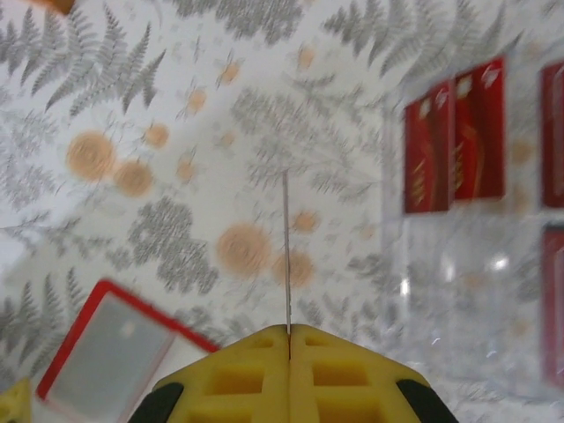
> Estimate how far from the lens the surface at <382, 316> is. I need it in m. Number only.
0.264
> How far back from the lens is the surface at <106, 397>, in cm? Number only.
26.8
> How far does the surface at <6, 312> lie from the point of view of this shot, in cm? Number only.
27.6
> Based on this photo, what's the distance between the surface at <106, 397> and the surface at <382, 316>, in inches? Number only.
8.9
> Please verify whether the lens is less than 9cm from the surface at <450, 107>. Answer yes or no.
No
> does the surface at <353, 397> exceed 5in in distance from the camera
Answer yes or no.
No
